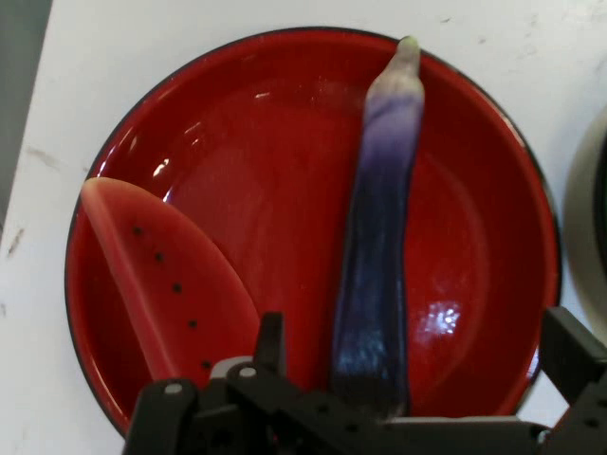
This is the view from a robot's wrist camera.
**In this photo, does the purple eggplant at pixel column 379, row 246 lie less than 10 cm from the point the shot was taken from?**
no

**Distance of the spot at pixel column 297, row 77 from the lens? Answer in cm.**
32.7 cm

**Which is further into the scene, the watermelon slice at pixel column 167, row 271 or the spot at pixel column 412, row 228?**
the spot at pixel column 412, row 228

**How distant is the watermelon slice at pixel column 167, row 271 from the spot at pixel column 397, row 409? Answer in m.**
0.121 m

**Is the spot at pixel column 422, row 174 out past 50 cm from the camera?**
no

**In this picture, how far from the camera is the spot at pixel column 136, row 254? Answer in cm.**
25.2 cm

